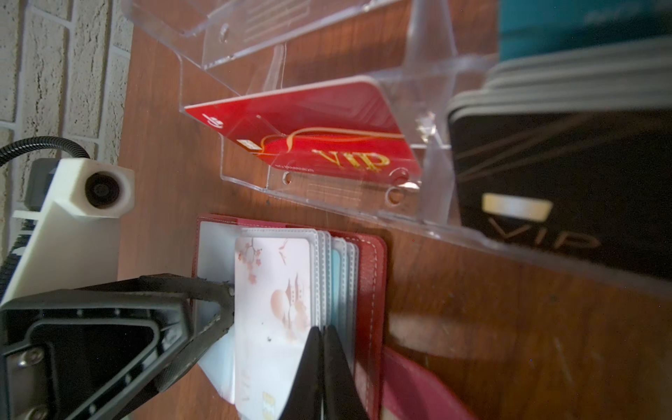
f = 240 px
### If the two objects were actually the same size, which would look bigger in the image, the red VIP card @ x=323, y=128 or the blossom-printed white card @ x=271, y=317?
the red VIP card

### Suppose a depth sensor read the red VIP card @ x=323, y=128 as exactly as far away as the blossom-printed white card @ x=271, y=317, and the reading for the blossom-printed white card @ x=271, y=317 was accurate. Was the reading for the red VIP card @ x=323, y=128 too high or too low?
too high

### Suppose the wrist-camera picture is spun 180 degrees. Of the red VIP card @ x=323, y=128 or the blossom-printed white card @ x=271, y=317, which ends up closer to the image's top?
the blossom-printed white card

